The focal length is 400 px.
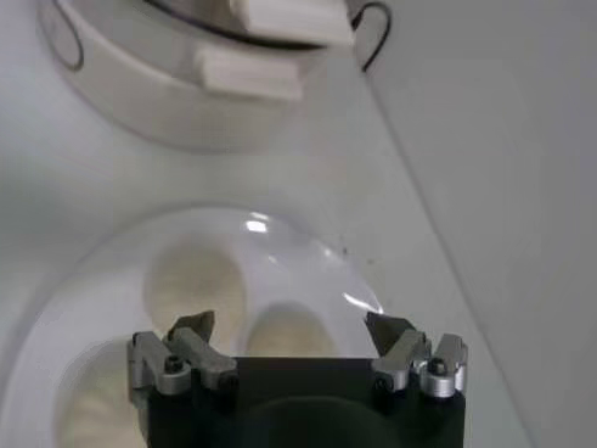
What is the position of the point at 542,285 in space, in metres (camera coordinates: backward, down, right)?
(-0.417, 0.062, 0.247)

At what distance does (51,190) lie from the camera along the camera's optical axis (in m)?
0.311

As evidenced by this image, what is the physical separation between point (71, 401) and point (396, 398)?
0.225 m

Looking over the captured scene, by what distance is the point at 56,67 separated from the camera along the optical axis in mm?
351

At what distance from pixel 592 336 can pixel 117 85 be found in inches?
19.01

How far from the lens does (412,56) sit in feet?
1.801

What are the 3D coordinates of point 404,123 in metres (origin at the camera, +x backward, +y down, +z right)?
(-0.520, -0.129, 0.135)

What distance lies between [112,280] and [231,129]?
188 millimetres

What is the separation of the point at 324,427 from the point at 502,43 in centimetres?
45.6

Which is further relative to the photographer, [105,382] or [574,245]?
[574,245]

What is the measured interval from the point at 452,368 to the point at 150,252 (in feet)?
0.793

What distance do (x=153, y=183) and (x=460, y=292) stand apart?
341 mm

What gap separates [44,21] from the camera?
345mm

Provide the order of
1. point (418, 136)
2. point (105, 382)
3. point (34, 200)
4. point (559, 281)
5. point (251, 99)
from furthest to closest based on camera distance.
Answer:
point (418, 136), point (559, 281), point (251, 99), point (34, 200), point (105, 382)

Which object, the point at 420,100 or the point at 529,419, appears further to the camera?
the point at 420,100

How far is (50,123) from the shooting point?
0.331m

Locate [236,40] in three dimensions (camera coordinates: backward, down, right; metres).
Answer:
(-0.299, -0.138, -0.047)

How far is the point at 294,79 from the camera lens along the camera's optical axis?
37.1 centimetres

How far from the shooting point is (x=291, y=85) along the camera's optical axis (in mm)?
375

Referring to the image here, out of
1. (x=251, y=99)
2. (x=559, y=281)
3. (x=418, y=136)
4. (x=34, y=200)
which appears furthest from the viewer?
(x=418, y=136)

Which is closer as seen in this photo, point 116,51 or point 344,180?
point 116,51

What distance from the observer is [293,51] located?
1.110 feet

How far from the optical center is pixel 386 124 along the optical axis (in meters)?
0.505
